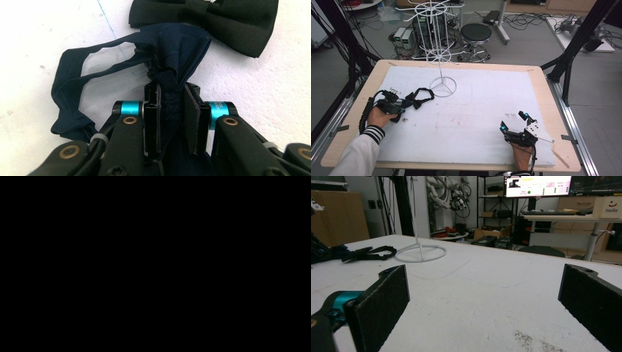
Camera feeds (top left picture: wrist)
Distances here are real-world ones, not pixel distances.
How far would I have to move to get from the point at <256, 73> to the point at <237, 95> in a straight line? Around 2.1 cm, point to point.
How far would I have to move to get from the point at <42, 89> to the point at <300, 92> in a straight line? Around 18.7 cm, point to point.
How far would I have to move to get from the point at <253, 17> to the point at <158, 143> in a straight line? Around 10.0 cm, point to point.
Is the point at <237, 95> or the point at <158, 143> the nearer one? The closer one is the point at <158, 143>.
distance camera the point at <253, 17> Its depth is about 10.4 cm.
Is the point at <42, 89> nearer than 7 cm to the camera or not? Answer yes or no. No
